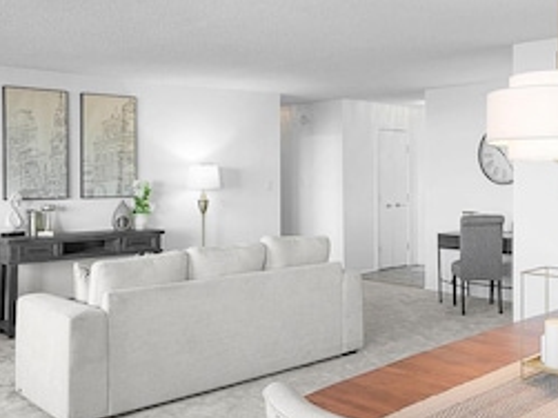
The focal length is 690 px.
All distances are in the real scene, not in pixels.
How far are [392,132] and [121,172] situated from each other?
382 cm

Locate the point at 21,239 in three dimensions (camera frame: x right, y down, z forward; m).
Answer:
(-2.11, 0.24, 6.60)

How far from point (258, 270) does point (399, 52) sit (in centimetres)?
205

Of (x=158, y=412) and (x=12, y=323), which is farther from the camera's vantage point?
(x=12, y=323)

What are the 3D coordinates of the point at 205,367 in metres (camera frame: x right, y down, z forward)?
(-0.41, 0.97, 4.55)

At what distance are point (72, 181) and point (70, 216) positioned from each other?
0.34 m

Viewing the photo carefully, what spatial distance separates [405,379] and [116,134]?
19.0ft

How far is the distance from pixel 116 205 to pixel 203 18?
3.39 meters

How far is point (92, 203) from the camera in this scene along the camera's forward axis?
740 cm

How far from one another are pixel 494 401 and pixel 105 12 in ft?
11.4

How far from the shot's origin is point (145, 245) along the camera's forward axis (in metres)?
7.23

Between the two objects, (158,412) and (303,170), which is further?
(303,170)

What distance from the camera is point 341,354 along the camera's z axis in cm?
525

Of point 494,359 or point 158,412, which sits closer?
point 494,359

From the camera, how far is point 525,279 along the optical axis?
4985 millimetres

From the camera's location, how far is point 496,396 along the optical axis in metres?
1.99

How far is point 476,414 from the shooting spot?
187 centimetres

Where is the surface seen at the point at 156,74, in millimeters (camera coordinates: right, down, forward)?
(-1121, -1312, 7093)

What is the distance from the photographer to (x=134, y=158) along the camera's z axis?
25.1ft

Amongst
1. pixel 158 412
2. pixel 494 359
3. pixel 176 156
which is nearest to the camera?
pixel 494 359

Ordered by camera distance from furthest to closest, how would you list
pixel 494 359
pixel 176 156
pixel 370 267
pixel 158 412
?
1. pixel 370 267
2. pixel 176 156
3. pixel 158 412
4. pixel 494 359

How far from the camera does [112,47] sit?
569 centimetres

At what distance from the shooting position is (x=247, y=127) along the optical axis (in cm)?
843
